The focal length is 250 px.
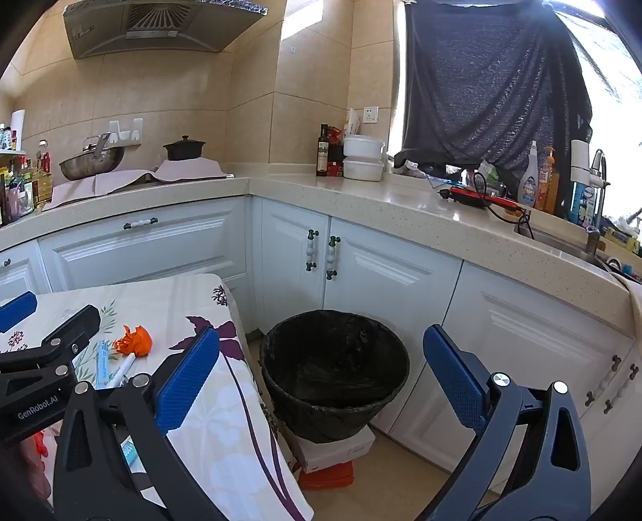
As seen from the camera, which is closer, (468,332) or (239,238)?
(468,332)

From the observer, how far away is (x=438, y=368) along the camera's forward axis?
0.093 meters

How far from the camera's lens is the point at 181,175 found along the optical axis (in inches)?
27.85

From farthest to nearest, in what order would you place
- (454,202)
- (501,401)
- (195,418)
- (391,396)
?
(454,202)
(391,396)
(195,418)
(501,401)

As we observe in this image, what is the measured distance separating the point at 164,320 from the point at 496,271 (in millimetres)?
565

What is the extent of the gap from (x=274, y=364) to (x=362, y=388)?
8.15 inches

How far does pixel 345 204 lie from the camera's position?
1.773 feet

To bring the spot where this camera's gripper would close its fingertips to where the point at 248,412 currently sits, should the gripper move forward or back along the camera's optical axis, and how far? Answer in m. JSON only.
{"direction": "forward", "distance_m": 0.096}

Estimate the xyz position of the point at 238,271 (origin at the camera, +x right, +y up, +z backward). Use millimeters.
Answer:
(-332, -49, -948)

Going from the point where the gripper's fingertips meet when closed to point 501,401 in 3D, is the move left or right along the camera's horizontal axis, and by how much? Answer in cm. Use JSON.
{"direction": "right", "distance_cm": 5.7}

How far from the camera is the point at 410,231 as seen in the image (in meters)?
0.441

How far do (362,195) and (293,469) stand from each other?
27.53 inches

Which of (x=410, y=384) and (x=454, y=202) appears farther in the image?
(x=454, y=202)

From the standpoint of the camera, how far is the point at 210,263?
845 mm

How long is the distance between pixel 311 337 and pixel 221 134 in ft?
4.003

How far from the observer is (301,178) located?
842mm

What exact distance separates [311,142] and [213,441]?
44.33 inches

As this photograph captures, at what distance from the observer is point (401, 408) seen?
0.585 m

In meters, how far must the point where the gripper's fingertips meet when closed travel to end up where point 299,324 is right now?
0.403

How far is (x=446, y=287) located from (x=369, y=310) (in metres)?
0.216

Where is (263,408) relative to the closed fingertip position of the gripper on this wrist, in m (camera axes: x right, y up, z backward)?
(-0.069, -0.136, -0.114)

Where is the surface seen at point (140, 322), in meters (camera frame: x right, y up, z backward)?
(-0.310, -0.108, -0.330)

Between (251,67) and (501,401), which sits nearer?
(501,401)

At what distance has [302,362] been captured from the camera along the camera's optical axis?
0.504 meters

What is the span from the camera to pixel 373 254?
55.3 centimetres

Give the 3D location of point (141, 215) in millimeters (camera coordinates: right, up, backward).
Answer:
(-556, 136, -602)

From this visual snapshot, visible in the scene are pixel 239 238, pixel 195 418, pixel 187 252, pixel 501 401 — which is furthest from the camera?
pixel 239 238
